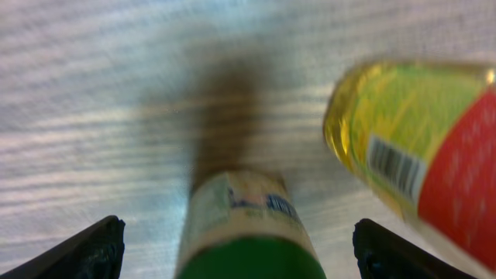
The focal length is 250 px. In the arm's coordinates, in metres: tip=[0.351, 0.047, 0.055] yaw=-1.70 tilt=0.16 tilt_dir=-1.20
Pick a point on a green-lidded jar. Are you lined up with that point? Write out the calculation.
Green-lidded jar: pixel (245, 241)
Spot straight below the gripper: (236, 184)
Error right in the image ~ 0.000 m
Error up in the image ~ -0.006 m
Image right, in the arm's axes = (cos(yaw), sin(yaw)) = (cos(-1.70), sin(-1.70)) = (-0.129, -0.992)
Image up, in the arm's axes = (-sin(yaw), cos(yaw)) = (0.992, -0.129)
Move = error right * image right + error up * image up = 0.000 * (-0.129, -0.992) + (-0.006) * (0.992, -0.129) = (-0.006, 0.001) m
New position = tip + move = (0.351, 0.047) + (-0.006, 0.001) = (0.345, 0.048) m
Length of the move = sqrt((-0.006)**2 + 0.001**2) = 0.006 m
Lined up (within 0.02 m)? 0.006 < 0.02, so yes
